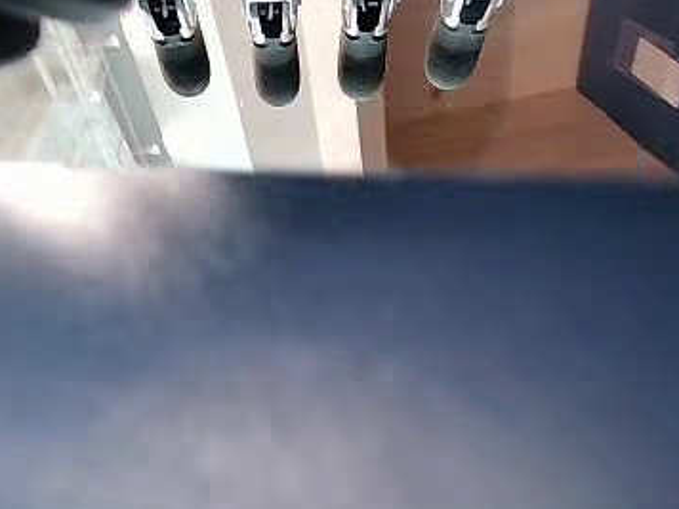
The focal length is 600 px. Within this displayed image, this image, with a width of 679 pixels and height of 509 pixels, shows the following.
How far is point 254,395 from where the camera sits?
3.83 inches

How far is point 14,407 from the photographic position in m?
0.101

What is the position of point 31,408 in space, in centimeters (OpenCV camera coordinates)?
(-5.5, 2.8, 10.1)

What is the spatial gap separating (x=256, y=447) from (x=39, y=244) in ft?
0.205

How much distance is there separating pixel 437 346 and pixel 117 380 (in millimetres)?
55

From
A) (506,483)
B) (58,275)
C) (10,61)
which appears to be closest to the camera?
(10,61)

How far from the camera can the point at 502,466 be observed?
89 millimetres

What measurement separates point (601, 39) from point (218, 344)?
26.54 inches

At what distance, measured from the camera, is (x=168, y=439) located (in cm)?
9.6

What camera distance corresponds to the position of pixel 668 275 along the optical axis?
0.099 m

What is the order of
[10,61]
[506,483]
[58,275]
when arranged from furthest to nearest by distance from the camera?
[58,275] > [506,483] > [10,61]

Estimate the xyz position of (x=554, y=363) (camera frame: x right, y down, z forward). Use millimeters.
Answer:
(31, 16, 95)

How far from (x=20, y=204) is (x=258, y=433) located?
0.242 ft

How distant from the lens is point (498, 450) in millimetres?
90

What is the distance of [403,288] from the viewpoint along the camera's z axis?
0.102 m

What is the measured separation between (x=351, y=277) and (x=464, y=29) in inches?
2.42

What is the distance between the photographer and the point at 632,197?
106mm

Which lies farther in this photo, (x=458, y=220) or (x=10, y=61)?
(x=458, y=220)

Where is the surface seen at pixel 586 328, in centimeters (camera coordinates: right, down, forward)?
(3.6, 1.1, 9.7)

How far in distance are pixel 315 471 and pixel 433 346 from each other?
0.088ft

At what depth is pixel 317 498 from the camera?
0.090m

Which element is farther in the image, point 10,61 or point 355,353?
point 355,353

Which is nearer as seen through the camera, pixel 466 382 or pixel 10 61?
pixel 10 61
